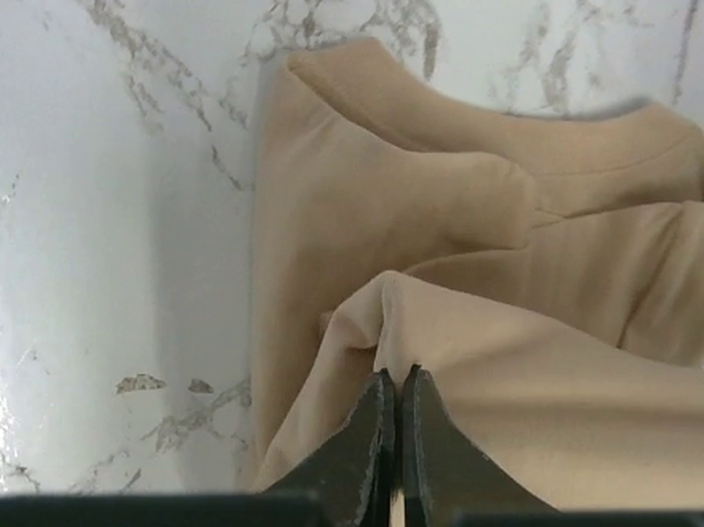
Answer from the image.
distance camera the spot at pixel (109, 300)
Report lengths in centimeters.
21.8 centimetres
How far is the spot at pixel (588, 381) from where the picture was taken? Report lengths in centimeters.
17.4 centimetres
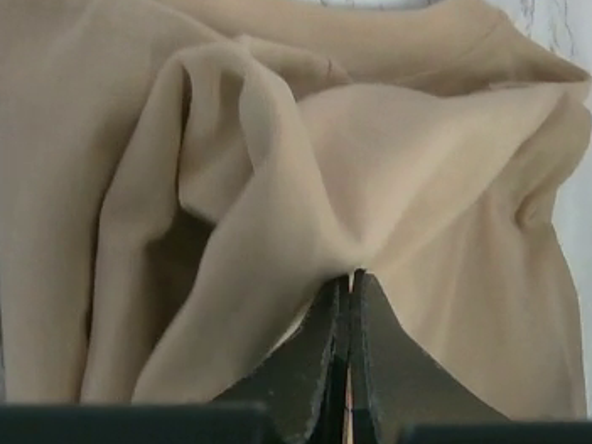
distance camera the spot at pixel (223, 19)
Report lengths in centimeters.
17.5 centimetres
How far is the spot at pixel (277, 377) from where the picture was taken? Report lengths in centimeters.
8.9 centimetres
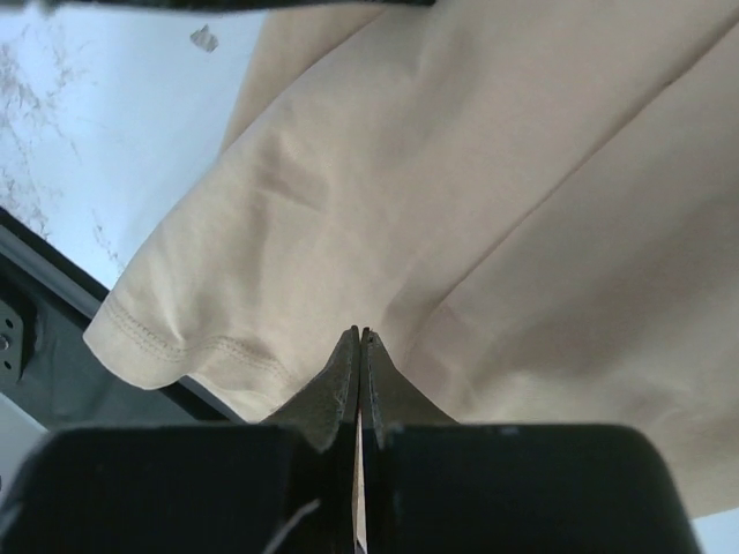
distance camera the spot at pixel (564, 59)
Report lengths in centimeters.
11.7 centimetres
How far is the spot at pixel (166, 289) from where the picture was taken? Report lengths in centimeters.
17.4 centimetres
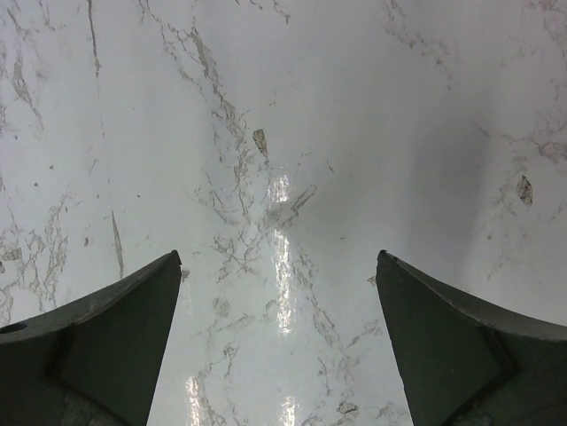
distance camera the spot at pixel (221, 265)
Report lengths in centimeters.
21.4 centimetres
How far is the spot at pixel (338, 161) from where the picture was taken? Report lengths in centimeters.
17.7 centimetres
